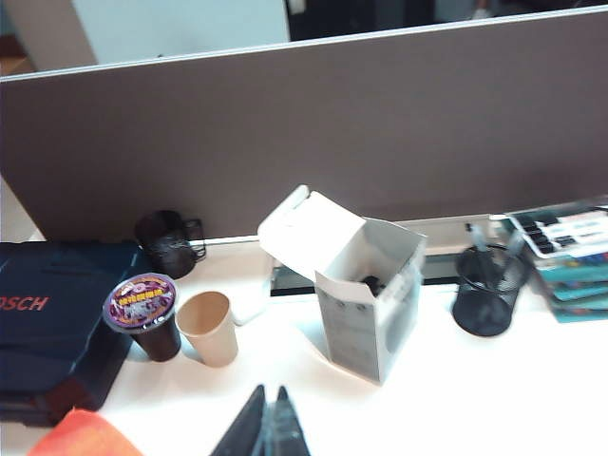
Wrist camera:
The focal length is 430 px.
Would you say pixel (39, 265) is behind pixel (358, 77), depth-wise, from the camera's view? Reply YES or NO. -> YES
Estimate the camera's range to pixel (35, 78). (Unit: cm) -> about 59.1 cm
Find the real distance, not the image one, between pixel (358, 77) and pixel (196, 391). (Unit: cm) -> about 48.1 cm
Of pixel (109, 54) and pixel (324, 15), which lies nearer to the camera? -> pixel (324, 15)
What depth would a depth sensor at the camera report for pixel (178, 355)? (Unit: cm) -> about 63.7 cm
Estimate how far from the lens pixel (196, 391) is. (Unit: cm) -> about 58.8 cm
